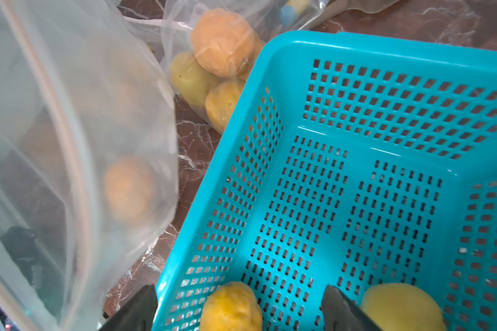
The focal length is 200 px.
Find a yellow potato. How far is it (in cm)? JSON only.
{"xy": [230, 321], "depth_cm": 18.5}
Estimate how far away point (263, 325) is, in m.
0.229
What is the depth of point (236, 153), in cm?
18.9
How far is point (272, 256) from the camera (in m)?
0.245
